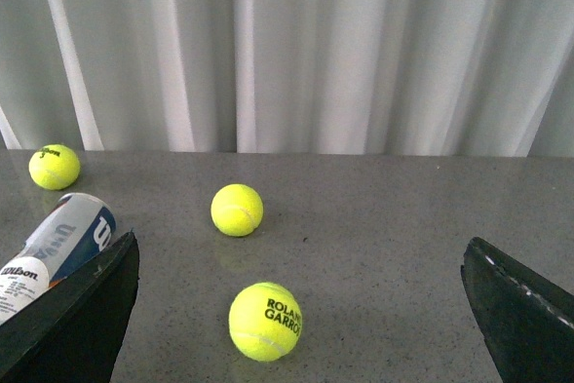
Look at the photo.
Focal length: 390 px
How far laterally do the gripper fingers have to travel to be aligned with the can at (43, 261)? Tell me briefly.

Something like 224 mm left.

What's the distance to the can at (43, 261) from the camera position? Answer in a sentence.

The depth is 378 mm.

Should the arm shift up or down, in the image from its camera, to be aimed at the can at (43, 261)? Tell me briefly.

Looks like down.

